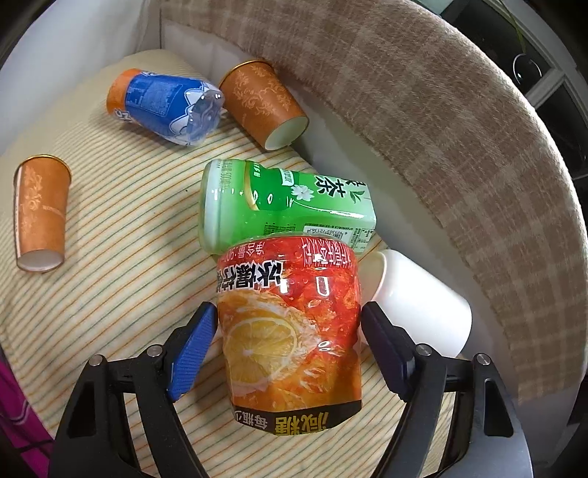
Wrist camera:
Tell me the distance from the viewpoint to pixel (146, 413). Answer in centimeters.
Answer: 4.1
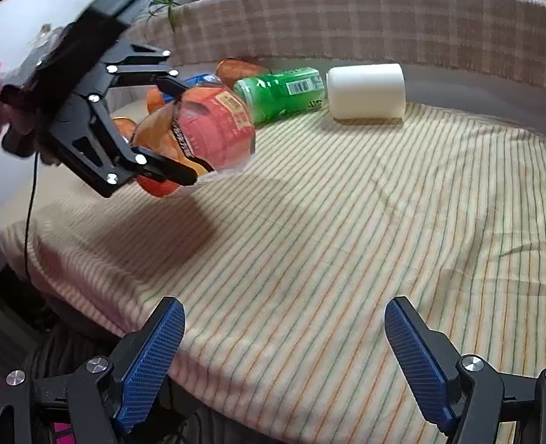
Tell me the distance from the viewpoint to pixel (203, 296). Answer in centimeters.
Answer: 22.0
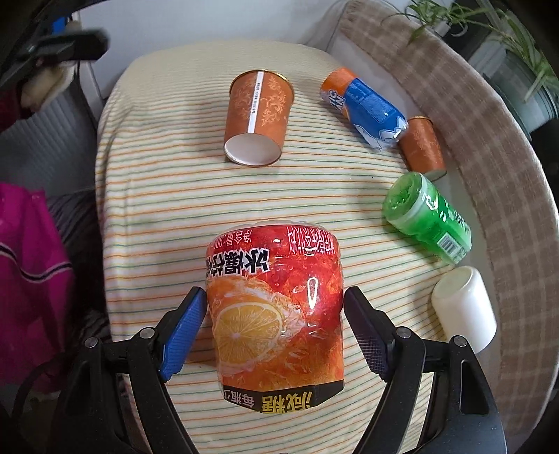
Tell me the distance from the viewpoint to pixel (332, 286). Answer in centimeters.
Answer: 10.2
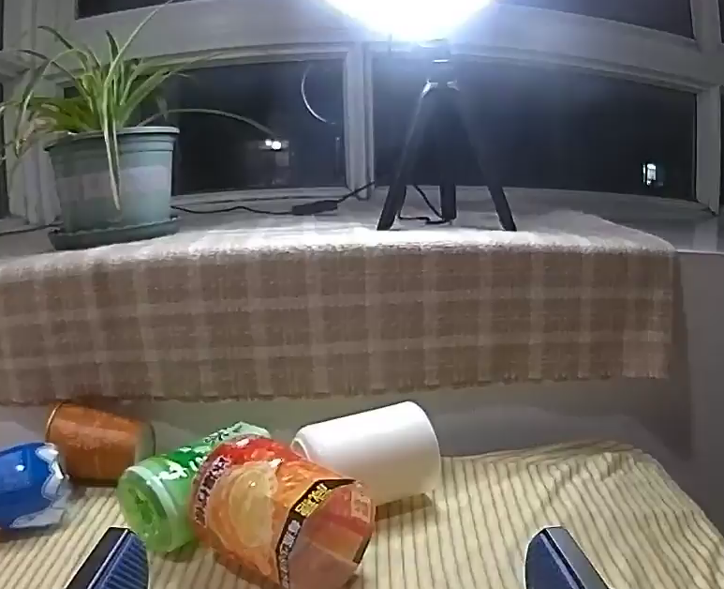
Tell me the distance from the viewpoint to pixel (134, 82). Answer in centimeters.
Answer: 54.0
